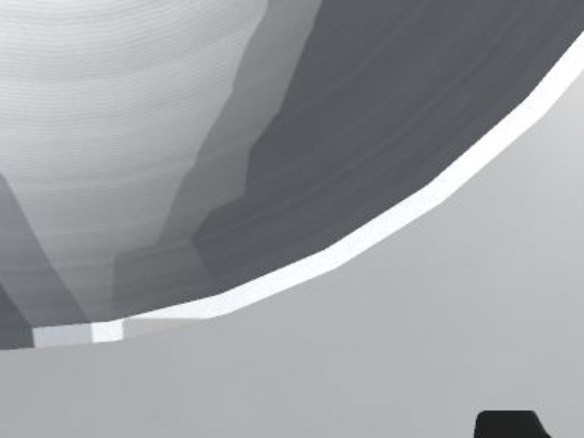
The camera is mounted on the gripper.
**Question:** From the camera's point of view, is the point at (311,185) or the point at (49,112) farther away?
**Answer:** the point at (49,112)

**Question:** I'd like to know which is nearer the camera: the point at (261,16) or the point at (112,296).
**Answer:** the point at (112,296)

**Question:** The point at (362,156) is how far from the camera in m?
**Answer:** 0.111 m

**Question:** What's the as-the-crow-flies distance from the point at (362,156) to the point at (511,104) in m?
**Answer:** 0.022 m

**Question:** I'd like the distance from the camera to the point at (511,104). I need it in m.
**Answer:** 0.097 m

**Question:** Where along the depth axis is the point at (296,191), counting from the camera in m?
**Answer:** 0.114 m

